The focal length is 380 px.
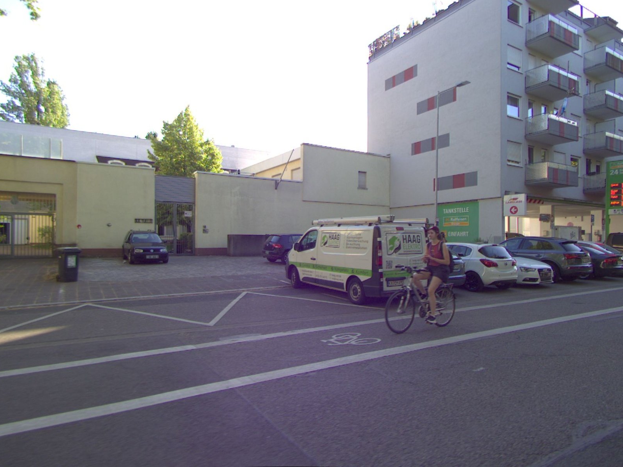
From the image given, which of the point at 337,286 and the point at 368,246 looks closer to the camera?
the point at 368,246

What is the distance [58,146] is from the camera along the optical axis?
149ft

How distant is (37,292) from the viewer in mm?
10264

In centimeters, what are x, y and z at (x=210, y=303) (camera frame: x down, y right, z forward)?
(165, -247, 923)

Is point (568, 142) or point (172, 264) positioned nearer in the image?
point (172, 264)

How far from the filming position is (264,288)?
1165 centimetres

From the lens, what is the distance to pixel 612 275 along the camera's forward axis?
51.6 feet

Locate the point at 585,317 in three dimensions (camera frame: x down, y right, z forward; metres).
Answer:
(1.54, 5.18, 7.54)

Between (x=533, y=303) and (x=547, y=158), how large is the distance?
18219 mm

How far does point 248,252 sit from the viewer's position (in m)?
22.7

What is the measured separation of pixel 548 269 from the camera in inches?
528

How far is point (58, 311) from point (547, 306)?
11060 millimetres

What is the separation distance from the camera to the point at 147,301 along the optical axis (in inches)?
372

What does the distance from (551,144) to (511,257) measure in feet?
61.6

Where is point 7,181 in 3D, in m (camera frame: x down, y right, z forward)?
(-2.47, -14.94, 18.15)

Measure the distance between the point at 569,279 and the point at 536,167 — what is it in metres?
12.0

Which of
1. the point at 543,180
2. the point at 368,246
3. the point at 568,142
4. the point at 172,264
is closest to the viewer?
the point at 368,246

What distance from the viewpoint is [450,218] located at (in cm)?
2643

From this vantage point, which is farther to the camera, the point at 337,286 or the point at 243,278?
the point at 243,278

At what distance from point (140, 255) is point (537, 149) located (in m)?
25.2

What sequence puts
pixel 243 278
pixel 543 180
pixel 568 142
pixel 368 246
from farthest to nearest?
pixel 568 142 > pixel 543 180 > pixel 243 278 > pixel 368 246

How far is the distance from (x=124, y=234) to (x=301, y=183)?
11.9 metres

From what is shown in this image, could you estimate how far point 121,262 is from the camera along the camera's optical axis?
56.9 ft
